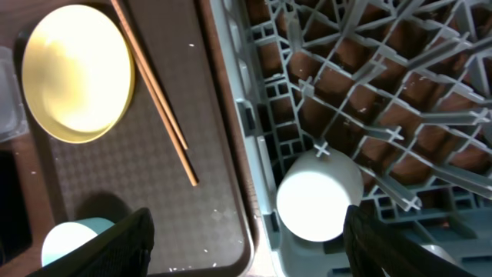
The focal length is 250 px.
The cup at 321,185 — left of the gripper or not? nope
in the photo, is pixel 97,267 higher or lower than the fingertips lower
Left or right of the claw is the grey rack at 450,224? right
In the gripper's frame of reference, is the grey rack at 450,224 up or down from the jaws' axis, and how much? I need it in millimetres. down by 107 mm
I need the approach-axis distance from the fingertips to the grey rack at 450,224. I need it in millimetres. 115 mm
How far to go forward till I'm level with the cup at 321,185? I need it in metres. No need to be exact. 0.08 m
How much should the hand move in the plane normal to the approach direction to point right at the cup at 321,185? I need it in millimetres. right by 57 mm; down by 38 mm
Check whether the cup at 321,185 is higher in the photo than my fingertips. yep
